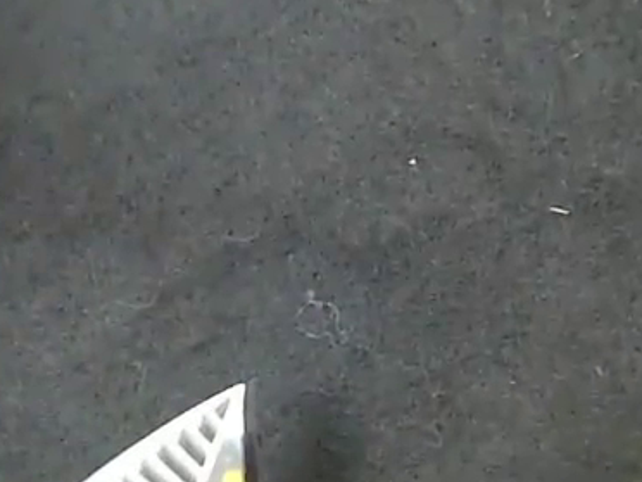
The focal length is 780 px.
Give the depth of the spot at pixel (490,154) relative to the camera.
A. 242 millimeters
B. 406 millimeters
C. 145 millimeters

C. 145 millimeters

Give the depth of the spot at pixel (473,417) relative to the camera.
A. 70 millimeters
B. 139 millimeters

B. 139 millimeters

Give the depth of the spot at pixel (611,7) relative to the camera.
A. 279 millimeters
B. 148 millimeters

B. 148 millimeters

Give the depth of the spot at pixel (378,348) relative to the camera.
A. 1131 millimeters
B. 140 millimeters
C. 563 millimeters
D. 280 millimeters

B. 140 millimeters

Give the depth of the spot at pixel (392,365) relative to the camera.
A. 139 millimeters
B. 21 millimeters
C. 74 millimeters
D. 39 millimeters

A. 139 millimeters

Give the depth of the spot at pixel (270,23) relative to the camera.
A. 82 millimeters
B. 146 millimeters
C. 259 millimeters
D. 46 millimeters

B. 146 millimeters

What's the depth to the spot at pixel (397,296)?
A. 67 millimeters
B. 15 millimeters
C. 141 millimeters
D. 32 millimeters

C. 141 millimeters

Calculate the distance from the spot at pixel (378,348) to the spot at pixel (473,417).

21 millimeters

